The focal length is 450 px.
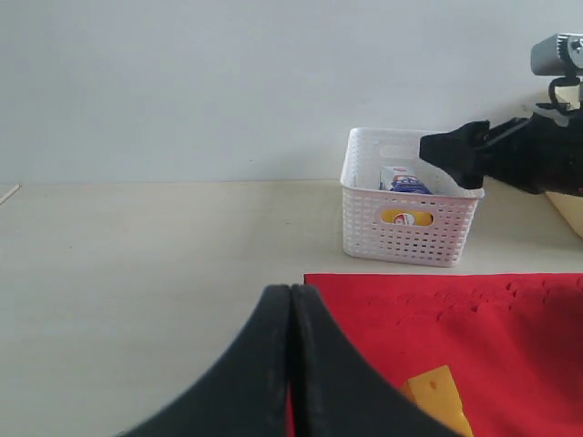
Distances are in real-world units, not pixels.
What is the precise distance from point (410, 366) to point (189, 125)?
1.518ft

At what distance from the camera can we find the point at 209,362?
400 millimetres

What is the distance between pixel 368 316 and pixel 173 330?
0.181 metres

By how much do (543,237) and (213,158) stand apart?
18.15 inches

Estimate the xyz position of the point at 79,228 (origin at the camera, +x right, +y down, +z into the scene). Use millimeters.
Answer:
(-274, 39, 589)

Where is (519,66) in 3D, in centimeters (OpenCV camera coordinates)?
(32.3, -18.6, 63.6)

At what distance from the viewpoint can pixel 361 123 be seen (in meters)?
0.668

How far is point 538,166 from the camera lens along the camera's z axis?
0.331 m

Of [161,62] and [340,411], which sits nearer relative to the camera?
[340,411]

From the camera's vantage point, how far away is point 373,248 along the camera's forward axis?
0.506 m

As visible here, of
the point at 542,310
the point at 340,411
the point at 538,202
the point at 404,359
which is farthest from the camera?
the point at 538,202

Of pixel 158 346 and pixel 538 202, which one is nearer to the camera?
pixel 158 346

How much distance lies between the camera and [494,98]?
65.7cm

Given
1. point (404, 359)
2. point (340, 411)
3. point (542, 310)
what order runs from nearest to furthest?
point (340, 411)
point (404, 359)
point (542, 310)

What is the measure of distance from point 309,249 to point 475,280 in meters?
0.183

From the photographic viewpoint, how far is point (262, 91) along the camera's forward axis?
0.647 metres

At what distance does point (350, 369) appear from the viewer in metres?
0.077

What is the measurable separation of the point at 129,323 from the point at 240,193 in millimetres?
287

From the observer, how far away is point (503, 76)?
64.3cm

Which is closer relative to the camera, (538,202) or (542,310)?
(542,310)

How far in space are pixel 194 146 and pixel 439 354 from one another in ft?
1.506

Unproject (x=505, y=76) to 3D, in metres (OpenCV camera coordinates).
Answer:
(0.306, -0.173, 0.644)

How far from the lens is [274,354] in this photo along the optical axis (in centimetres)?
8.2
